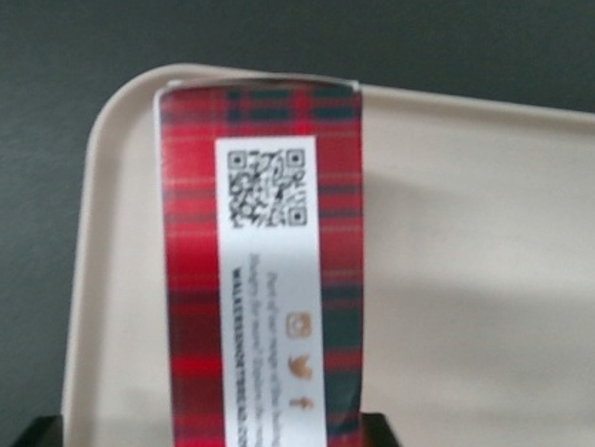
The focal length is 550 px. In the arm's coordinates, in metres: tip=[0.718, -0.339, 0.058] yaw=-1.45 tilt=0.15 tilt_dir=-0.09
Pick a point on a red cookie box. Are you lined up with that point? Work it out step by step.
Red cookie box: at (264, 323)
Spot straight below the gripper: (206, 421)
Error right in the image ≈ 0.015 m
Error up in the image ≈ 0.037 m
Image right, in the arm's axes = (cos(yaw), sin(yaw)) = (cos(-1.45), sin(-1.45)) = (0.121, -0.993)
Image up, in the arm's axes = (-sin(yaw), cos(yaw)) = (0.993, 0.121)
Move = error right * image right + error up * image up = 0.015 * (0.121, -0.993) + 0.037 * (0.993, 0.121) = (0.039, -0.010) m
New position = tip + move = (0.718, -0.339) + (0.039, -0.010) = (0.757, -0.349) m
Distance to move = sqrt(0.039^2 + (-0.010)^2) = 0.040 m
Lined up (within 0.02 m)? 0.040 >= 0.02, so no
